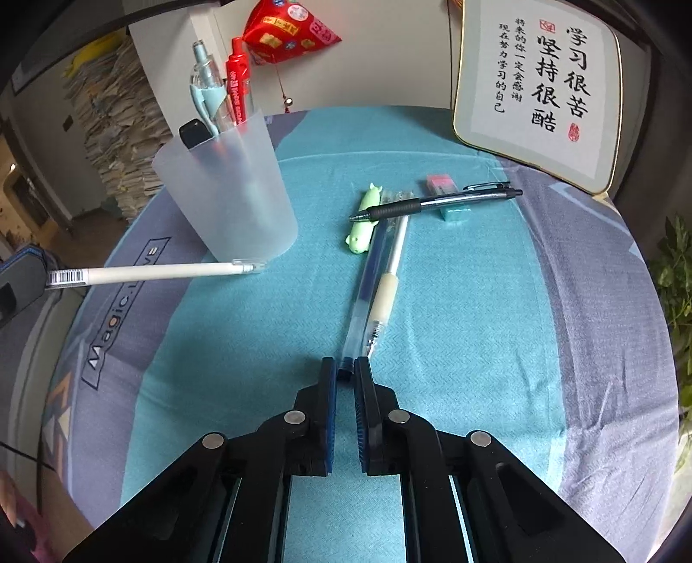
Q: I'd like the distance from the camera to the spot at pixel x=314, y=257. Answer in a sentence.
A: Relative to the camera, the spot at pixel x=314, y=257 sits at a depth of 174 mm.
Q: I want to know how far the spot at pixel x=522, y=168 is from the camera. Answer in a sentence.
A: The camera's distance to the spot at pixel x=522, y=168 comes out to 202 mm.
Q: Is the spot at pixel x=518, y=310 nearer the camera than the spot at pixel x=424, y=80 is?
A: yes
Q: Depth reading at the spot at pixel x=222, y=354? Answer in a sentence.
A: From the viewpoint of this photo, the spot at pixel x=222, y=354 is 143 mm away.
